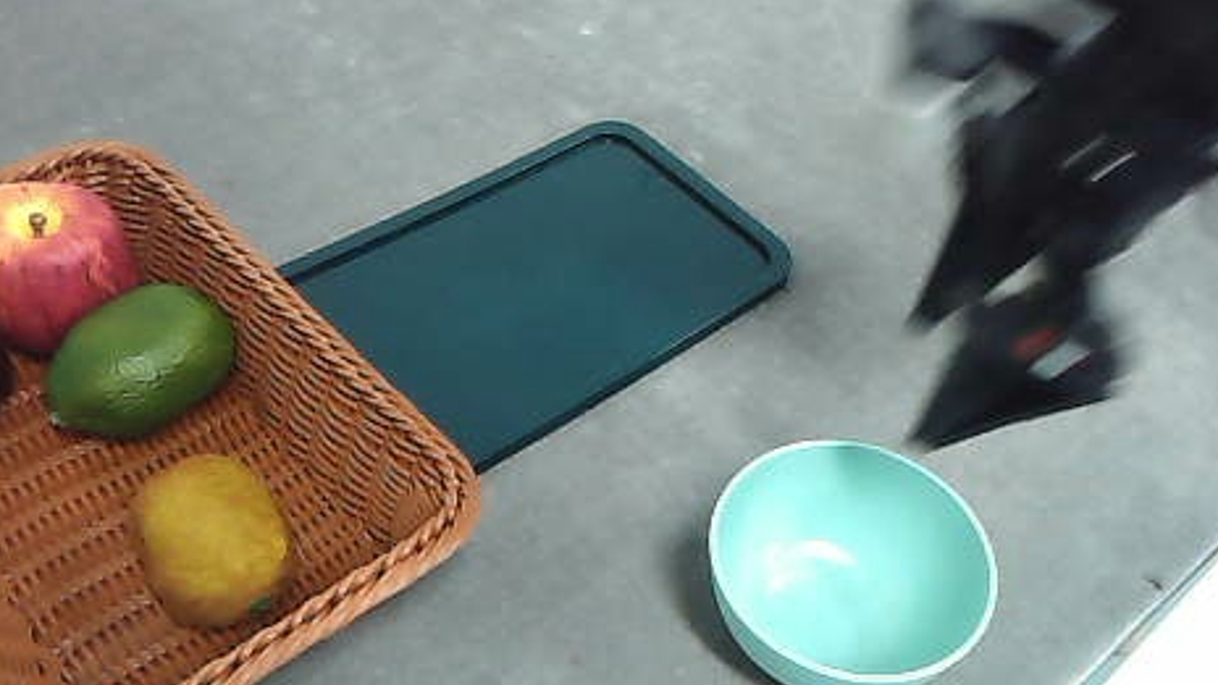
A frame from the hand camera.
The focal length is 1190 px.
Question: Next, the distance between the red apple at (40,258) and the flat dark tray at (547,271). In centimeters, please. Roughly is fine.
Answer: Approximately 24 cm.

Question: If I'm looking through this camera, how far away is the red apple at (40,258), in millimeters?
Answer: Approximately 505 mm.

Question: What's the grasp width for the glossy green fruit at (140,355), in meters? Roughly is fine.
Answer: Approximately 0.06 m.

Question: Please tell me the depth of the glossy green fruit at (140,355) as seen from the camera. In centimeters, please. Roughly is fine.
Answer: Approximately 50 cm.

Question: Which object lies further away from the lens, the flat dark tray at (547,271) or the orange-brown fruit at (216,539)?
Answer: The flat dark tray.

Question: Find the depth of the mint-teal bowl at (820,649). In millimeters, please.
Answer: Approximately 524 mm.

